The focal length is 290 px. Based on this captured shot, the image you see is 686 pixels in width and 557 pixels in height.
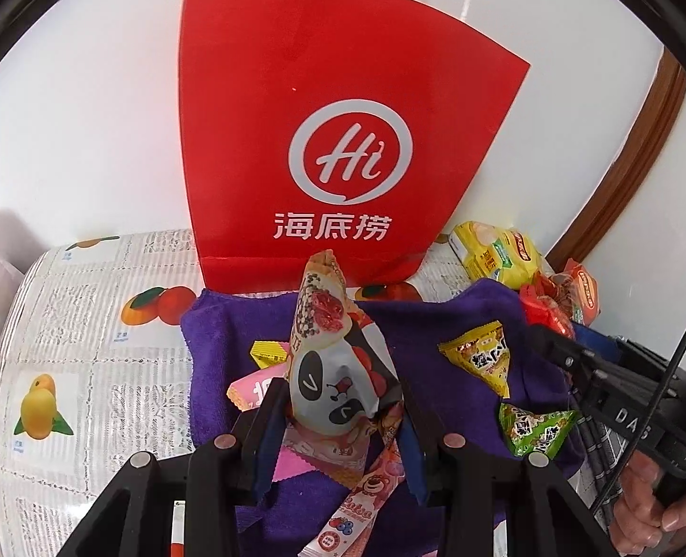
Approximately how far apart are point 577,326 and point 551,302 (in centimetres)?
3.7

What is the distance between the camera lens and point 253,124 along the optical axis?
0.496 ft

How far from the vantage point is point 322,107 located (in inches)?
5.99

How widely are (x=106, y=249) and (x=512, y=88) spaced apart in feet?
1.44

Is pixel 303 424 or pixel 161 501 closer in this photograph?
pixel 161 501

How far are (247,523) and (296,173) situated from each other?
22.8cm

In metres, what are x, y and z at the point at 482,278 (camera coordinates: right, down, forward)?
(0.170, -0.004, 0.328)

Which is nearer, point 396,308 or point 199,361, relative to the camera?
point 199,361

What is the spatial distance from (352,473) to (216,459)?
6.6 cm

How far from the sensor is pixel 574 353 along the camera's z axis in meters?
0.12

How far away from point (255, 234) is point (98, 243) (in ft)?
0.80

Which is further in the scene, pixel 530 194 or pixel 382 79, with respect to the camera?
pixel 530 194

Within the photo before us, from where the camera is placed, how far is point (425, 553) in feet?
0.40

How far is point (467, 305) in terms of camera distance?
0.29m

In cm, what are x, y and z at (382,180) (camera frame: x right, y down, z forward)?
(2.9, -7.2, 20.5)

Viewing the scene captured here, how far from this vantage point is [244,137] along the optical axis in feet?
0.51

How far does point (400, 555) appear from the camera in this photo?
4.65 inches

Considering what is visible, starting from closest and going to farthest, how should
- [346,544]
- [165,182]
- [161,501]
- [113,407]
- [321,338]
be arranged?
[161,501]
[321,338]
[346,544]
[113,407]
[165,182]

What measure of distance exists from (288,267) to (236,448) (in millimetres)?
201

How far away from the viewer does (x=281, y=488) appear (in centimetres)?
16.1

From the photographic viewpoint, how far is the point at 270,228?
8.63 inches

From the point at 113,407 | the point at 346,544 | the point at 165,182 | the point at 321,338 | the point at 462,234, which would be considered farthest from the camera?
the point at 462,234

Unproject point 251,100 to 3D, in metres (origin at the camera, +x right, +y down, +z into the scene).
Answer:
(-0.051, -0.103, 0.139)
